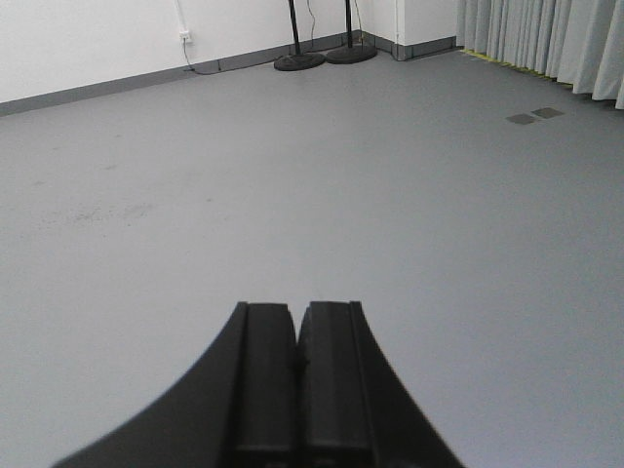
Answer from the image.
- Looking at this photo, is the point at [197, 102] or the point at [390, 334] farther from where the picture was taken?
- The point at [197, 102].
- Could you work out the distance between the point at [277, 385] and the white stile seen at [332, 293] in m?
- I can't tell, because I don't see any white stile.
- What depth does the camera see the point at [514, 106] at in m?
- 2.43 m.
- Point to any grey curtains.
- [545, 38]
